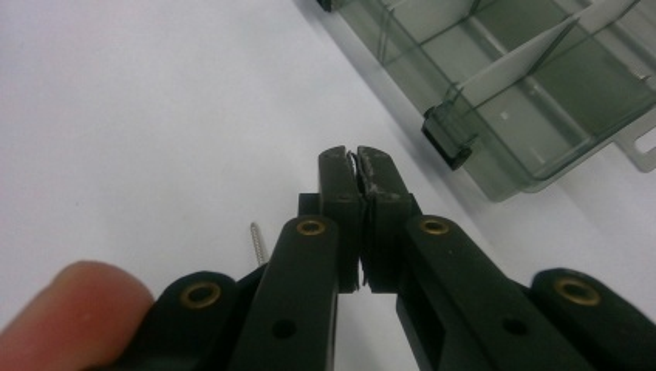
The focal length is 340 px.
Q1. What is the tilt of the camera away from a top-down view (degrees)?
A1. 16 deg

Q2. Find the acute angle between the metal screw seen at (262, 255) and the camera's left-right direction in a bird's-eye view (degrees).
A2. 72 deg

